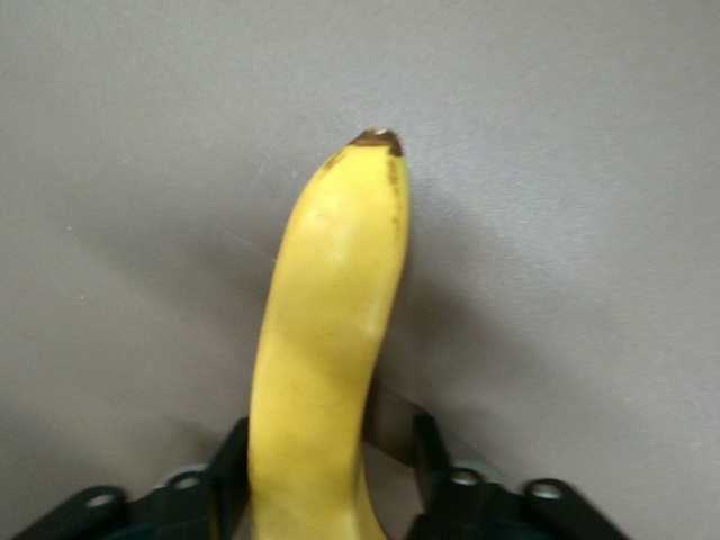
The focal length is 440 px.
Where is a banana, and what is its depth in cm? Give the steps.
Location: (339, 269)
Opposite edges: (261, 330), (381, 339)
Size in pixels = √((381 - 261)² + (339 - 330)²) = 120 px
Actual size ≈ 3.2 cm
Depth = focal length × actual size / size in pixels = 440 × 3.2 / 120 = 11.7 cm
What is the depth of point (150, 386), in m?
0.151
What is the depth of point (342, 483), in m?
0.118
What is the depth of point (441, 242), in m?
0.138
